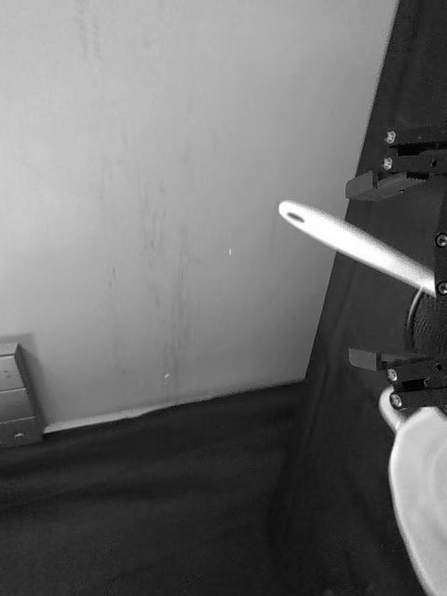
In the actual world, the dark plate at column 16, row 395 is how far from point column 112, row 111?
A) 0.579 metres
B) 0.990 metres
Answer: A) 0.579 metres
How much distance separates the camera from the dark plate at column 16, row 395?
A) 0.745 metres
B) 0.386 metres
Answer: A) 0.745 metres
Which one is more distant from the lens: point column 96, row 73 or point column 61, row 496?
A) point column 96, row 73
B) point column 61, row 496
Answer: B) point column 61, row 496
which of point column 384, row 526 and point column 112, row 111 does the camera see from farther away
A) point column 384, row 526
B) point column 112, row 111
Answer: B) point column 112, row 111
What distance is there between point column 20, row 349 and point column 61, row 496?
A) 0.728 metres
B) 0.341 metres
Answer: B) 0.341 metres
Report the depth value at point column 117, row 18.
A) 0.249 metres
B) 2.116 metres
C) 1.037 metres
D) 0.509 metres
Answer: D) 0.509 metres
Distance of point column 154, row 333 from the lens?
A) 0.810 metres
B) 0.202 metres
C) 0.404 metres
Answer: A) 0.810 metres
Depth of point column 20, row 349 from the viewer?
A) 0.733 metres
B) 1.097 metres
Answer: A) 0.733 metres
